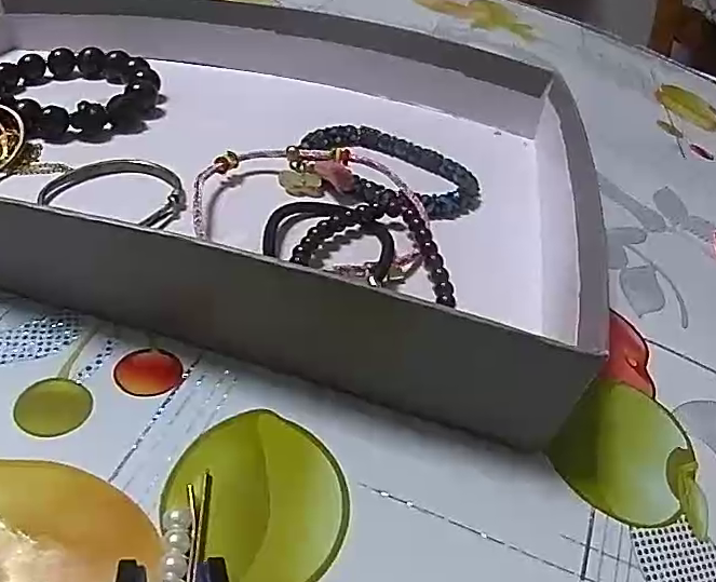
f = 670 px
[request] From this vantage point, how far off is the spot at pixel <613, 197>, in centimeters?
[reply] about 29.5 cm
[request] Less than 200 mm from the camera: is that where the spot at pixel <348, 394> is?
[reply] yep
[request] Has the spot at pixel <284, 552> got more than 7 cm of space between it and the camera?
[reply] yep
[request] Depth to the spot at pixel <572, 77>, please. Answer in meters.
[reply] about 0.423 m
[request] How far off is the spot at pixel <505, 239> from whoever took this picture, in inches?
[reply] about 9.3 in
